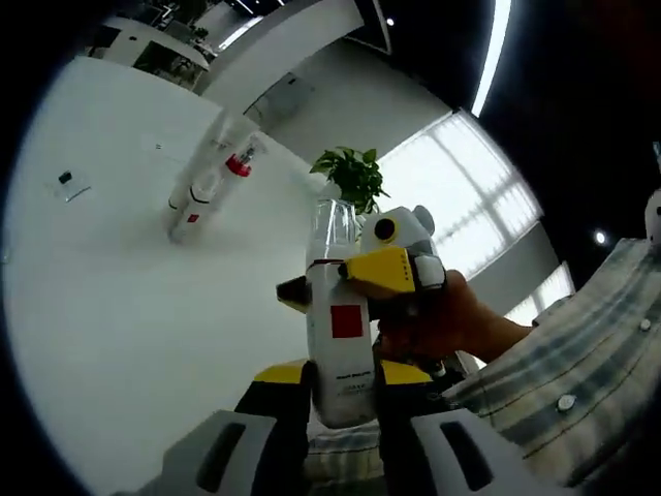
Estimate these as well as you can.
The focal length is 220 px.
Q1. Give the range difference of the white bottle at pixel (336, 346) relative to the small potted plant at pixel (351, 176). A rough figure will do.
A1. approximately -34 inches

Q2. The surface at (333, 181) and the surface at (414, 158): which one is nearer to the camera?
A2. the surface at (333, 181)

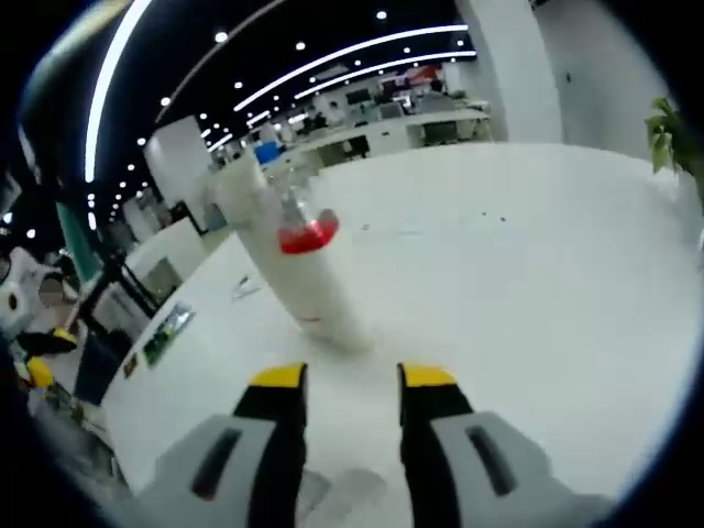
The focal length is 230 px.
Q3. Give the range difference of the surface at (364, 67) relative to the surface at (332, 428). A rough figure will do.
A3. approximately 159 inches

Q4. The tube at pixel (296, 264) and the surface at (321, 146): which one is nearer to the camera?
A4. the tube at pixel (296, 264)

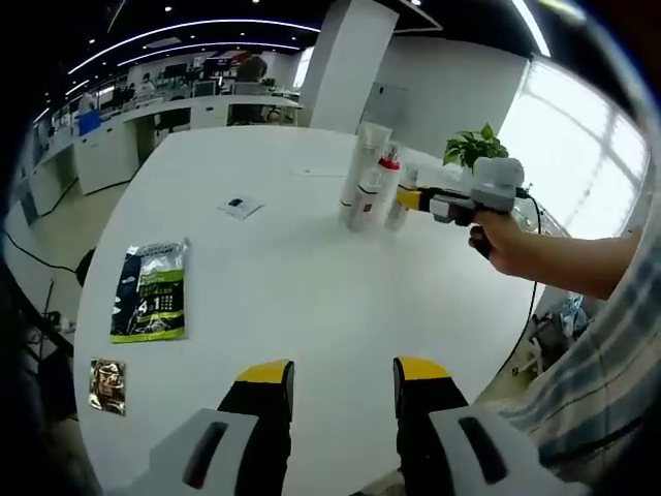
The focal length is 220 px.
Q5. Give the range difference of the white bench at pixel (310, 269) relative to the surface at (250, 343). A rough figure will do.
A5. approximately 4 inches

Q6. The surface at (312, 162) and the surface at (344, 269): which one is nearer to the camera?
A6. the surface at (344, 269)

